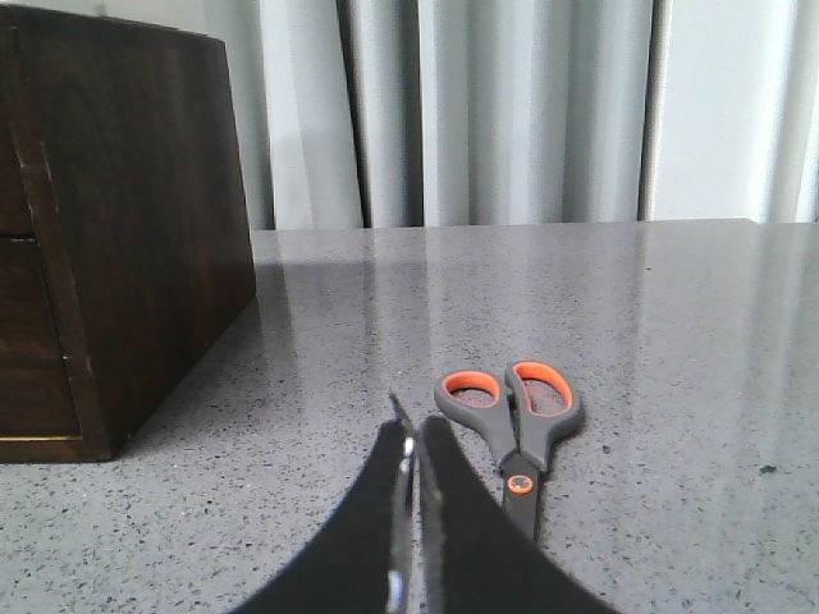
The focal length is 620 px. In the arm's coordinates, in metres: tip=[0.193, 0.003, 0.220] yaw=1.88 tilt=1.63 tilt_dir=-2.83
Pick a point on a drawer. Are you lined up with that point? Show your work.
Drawer: pixel (35, 397)
Where the gripper would land, going straight down: below the image
Offset right in the image ≈ -0.182 m
Offset up in the image ≈ 0.170 m
Image right, in the arm's axes = (cos(yaw), sin(yaw)) = (cos(1.88), sin(1.88)) = (-0.304, 0.953)
Image up, in the arm's axes = (-sin(yaw), cos(yaw)) = (-0.953, -0.304)
Move = offset right · image right + offset up · image up = -0.182 · (-0.304, 0.953) + 0.170 · (-0.953, -0.304) = (-0.107, -0.225) m
New position = tip + move = (0.193, 0.003) + (-0.107, -0.225) = (0.086, -0.222) m
Length of the move = √((-0.107)² + (-0.225)²) = 0.249 m
Lined up (within 0.02 m)? 0.249 ≥ 0.02, so no
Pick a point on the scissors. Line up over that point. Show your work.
Scissors: pixel (521, 429)
Where the gripper would land, going straight down: below the image
Offset right in the image ≈ 0.047 m
Offset up in the image ≈ 0.168 m
Image right, in the arm's axes = (cos(yaw), sin(yaw)) = (cos(1.88), sin(1.88)) = (-0.304, 0.953)
Image up, in the arm's axes = (-sin(yaw), cos(yaw)) = (-0.953, -0.304)
Move = offset right · image right + offset up · image up = 0.047 · (-0.304, 0.953) + 0.168 · (-0.953, -0.304) = (-0.174, -0.006) m
New position = tip + move = (0.193, 0.003) + (-0.174, -0.006) = (0.019, -0.003) m
Length of the move = √((-0.174)² + (-0.006)²) = 0.174 m
Lined up before the move (within 0.02 m)? 0.174 ≥ 0.02, so no
